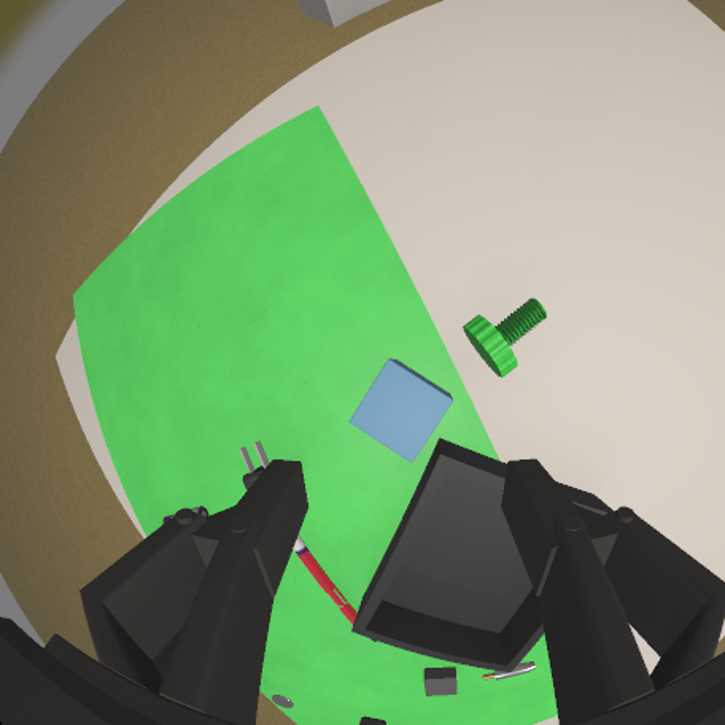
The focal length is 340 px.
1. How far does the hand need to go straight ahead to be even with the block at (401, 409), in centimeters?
The block at (401, 409): 8.0 centimeters.
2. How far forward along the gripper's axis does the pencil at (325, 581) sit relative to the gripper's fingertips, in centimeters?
The pencil at (325, 581): 8.1 centimeters.
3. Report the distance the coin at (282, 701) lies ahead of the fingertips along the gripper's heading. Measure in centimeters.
Around 4.1 centimeters to go.
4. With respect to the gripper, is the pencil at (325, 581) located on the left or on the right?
I'd say left.
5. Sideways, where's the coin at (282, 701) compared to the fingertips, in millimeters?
137 millimeters to the left to line up with the coin at (282, 701).
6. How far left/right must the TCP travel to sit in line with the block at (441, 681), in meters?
0.028 meters to the right, roughly.
